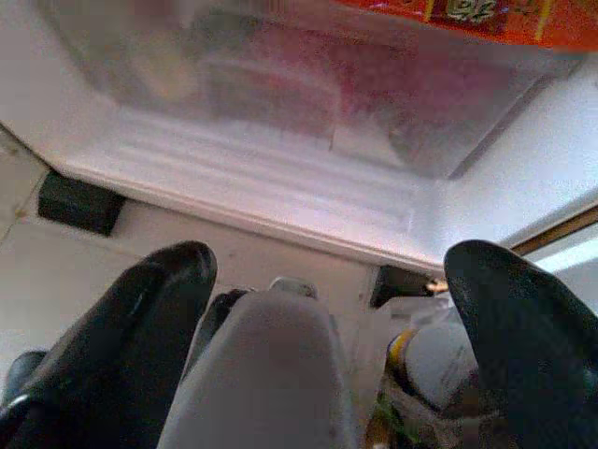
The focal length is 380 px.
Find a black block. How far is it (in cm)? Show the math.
Location: (79, 205)
Edges: (40, 191), (116, 217)
Size in the image = √((116 - 40)² + (217 - 191)²) = 80 px
True size ≈ 11.5 cm
Distance = focal length × true size / size in the image = 380 × 11.5 / 80 = 54.6 cm
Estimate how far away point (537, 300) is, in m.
0.07
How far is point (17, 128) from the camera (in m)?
0.46
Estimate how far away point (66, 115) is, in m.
0.51
